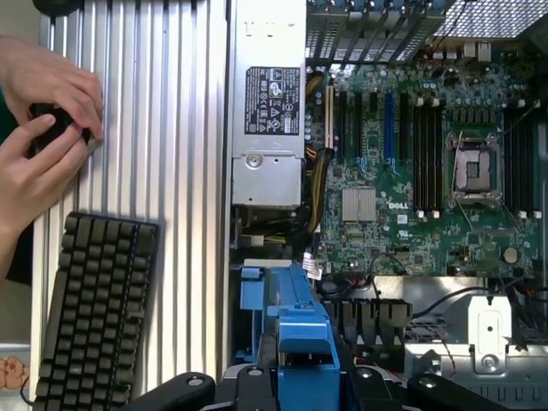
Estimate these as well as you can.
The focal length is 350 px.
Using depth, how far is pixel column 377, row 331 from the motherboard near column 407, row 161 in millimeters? approximately 221 millimeters
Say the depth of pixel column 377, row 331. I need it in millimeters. approximately 380 millimeters
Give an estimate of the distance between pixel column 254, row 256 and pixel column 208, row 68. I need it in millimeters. approximately 280 millimeters
